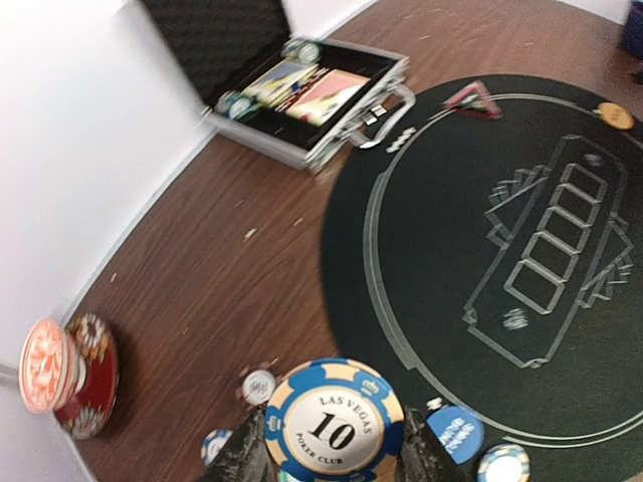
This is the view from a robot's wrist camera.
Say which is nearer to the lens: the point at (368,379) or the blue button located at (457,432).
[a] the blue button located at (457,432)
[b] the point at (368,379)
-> b
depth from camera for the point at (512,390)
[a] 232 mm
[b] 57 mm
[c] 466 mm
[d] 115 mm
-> a
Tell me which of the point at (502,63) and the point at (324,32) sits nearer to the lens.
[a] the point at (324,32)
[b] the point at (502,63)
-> b
